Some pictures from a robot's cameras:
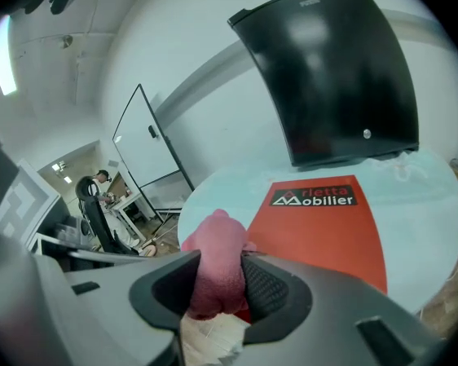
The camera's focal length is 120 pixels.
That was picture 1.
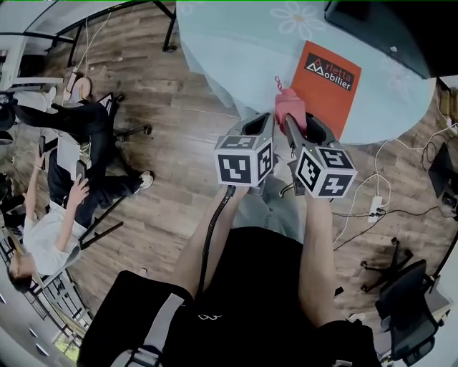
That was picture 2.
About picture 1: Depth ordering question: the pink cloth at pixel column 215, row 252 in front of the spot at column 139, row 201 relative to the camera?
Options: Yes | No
Yes
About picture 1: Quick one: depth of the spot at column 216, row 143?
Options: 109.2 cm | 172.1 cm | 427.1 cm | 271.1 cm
109.2 cm
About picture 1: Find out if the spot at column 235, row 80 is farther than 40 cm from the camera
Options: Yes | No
Yes
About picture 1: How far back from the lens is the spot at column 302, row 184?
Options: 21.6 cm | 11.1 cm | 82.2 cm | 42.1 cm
21.6 cm
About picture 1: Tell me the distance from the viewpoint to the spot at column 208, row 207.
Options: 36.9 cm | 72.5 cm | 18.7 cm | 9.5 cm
36.9 cm
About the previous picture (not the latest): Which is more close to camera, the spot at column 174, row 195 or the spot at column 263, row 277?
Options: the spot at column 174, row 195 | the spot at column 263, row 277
the spot at column 263, row 277
